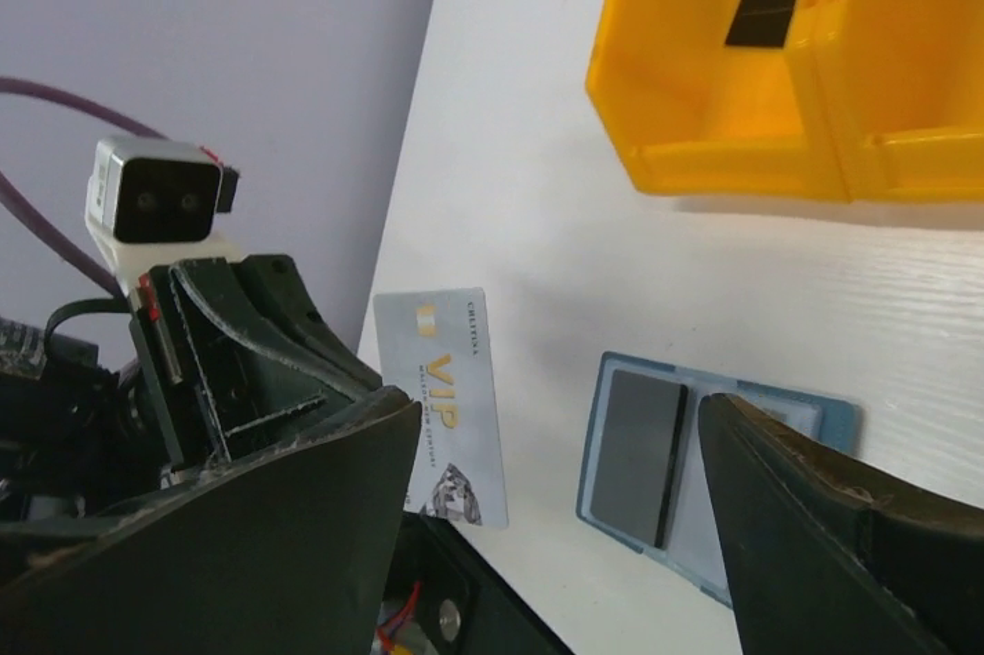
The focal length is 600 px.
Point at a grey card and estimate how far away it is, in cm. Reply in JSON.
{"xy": [431, 323], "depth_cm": 21.4}
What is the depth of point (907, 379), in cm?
23.3
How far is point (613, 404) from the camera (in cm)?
34.7
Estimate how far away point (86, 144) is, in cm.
54.5
